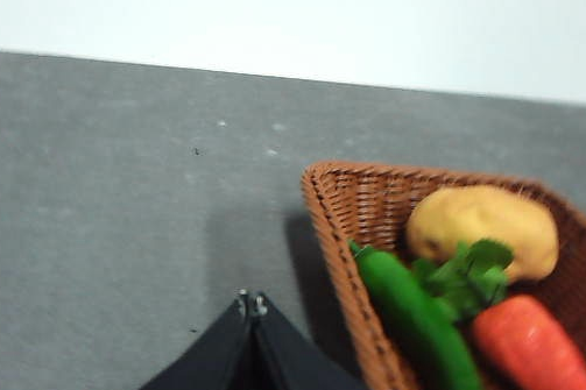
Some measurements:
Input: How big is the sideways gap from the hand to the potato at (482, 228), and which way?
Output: Right by 14.3 centimetres
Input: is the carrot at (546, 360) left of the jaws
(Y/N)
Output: N
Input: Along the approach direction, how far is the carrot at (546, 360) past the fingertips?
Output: ~10.6 centimetres
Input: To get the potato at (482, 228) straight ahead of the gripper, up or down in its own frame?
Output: Down
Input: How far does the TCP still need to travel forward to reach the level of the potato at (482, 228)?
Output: ~18.8 centimetres
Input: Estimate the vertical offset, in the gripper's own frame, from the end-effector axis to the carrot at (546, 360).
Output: Down by 9.4 centimetres
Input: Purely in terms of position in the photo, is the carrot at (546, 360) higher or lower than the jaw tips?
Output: Lower
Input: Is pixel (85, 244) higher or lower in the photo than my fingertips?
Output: Higher
